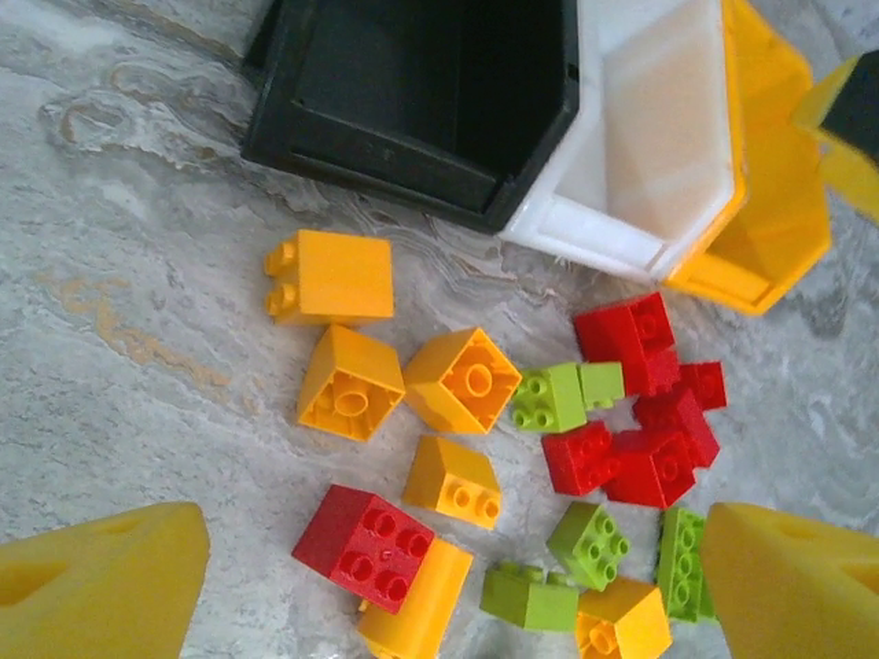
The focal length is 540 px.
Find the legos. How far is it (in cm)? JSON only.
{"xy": [466, 385], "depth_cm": 21.8}
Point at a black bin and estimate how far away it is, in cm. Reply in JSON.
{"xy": [414, 96], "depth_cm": 27.2}
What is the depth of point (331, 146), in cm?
20.3
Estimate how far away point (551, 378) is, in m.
0.259
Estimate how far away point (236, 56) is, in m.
0.225
